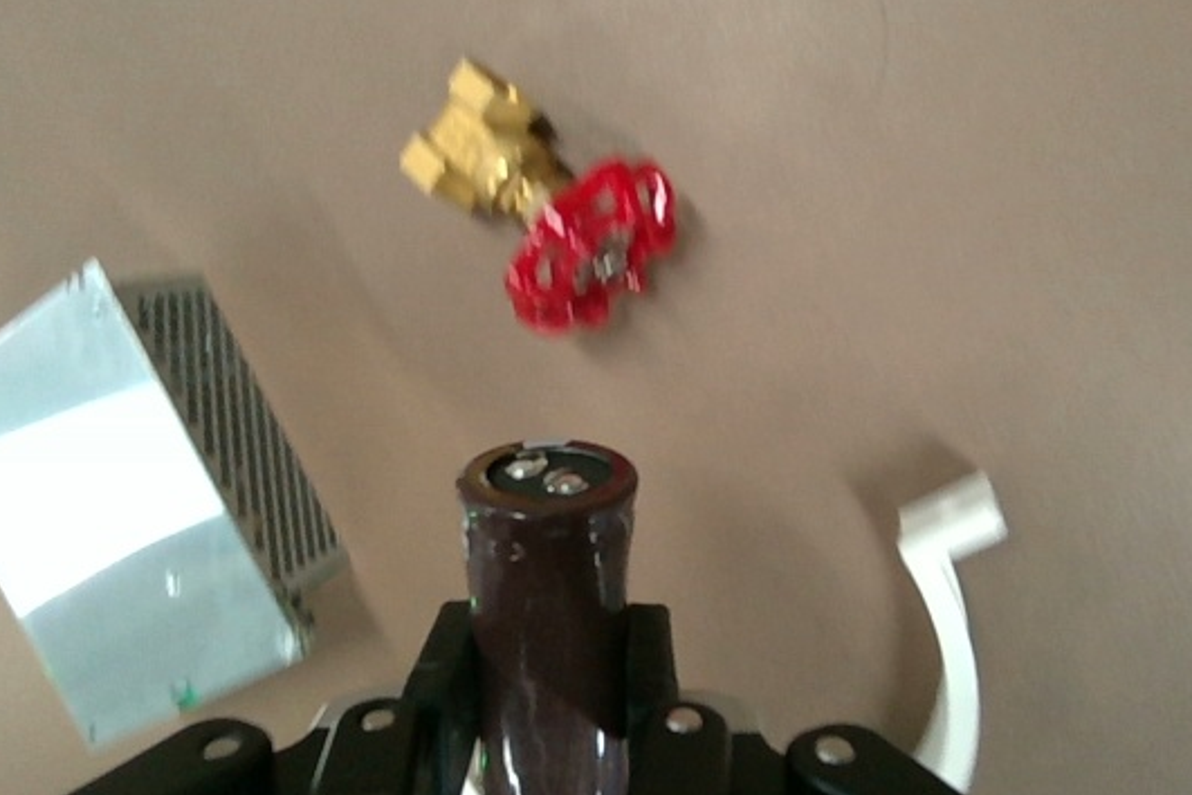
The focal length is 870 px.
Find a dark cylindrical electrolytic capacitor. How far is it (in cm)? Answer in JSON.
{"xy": [546, 504], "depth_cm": 13.9}
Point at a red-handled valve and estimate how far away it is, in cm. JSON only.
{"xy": [591, 239], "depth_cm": 20.6}
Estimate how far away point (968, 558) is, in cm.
23.4
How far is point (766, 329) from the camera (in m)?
0.24
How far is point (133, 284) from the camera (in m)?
0.26
